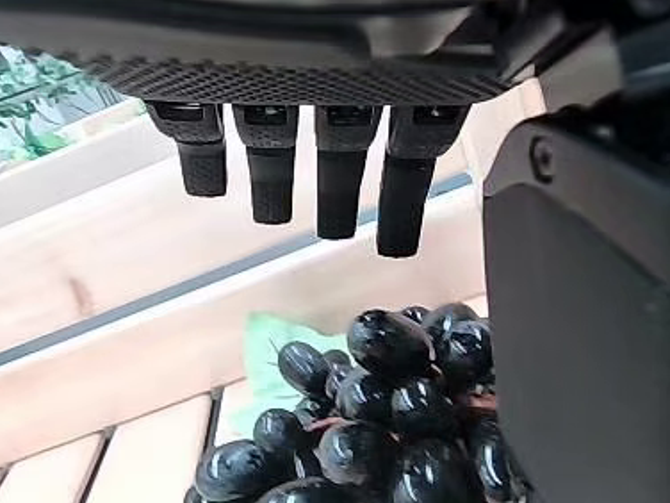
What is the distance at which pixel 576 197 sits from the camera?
6.5 cm

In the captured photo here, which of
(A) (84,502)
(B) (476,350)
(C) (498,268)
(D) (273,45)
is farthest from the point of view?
(A) (84,502)

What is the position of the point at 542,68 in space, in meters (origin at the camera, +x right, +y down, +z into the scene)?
(0.026, -0.023, 0.071)

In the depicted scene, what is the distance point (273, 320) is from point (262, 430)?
0.358 feet

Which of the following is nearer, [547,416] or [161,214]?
[547,416]

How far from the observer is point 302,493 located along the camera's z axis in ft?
0.496

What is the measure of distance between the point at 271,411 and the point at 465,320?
0.245 feet

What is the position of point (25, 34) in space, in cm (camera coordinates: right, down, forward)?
(-3.6, -2.5, 6.1)

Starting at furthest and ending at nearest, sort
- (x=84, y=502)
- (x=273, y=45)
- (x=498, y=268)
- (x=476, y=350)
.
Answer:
(x=84, y=502)
(x=476, y=350)
(x=498, y=268)
(x=273, y=45)

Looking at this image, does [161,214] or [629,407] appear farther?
[161,214]

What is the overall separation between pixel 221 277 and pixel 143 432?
0.100 meters

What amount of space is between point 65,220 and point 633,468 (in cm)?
27.6

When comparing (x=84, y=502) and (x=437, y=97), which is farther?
(x=84, y=502)

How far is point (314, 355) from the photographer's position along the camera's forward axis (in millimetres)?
202

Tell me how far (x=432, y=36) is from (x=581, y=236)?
1.14 inches

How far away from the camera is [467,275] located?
29.3 cm

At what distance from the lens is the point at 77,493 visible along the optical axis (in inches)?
10.68

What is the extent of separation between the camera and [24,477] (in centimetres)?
30.1

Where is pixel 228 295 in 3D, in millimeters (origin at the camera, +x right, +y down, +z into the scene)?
(-58, 24, 294)

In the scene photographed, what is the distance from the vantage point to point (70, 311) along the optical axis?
0.294 m

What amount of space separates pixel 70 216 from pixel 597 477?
0.269 meters

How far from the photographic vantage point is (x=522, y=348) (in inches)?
3.32

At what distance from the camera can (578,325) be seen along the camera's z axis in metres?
0.070
